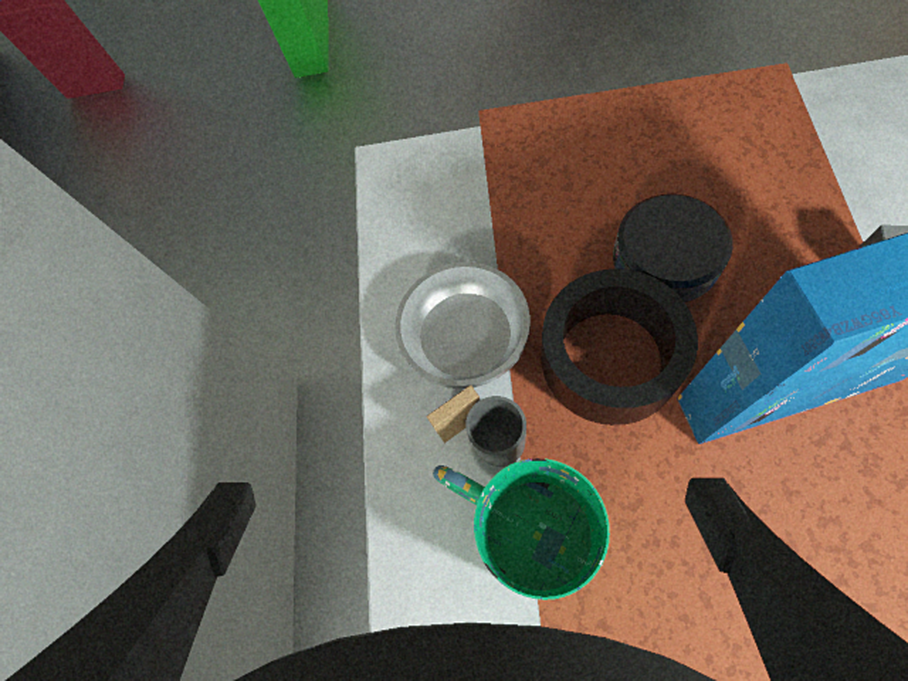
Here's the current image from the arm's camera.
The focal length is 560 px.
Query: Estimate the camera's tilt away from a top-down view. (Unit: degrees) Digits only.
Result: 23
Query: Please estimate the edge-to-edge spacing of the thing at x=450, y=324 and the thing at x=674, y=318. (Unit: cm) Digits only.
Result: 1
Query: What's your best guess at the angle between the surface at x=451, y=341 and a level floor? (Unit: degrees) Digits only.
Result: 0
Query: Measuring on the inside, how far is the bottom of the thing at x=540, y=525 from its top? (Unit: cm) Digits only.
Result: 8
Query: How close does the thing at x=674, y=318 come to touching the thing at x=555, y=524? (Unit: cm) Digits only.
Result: 5
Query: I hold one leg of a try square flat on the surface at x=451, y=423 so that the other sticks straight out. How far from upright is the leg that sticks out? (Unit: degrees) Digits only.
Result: 89
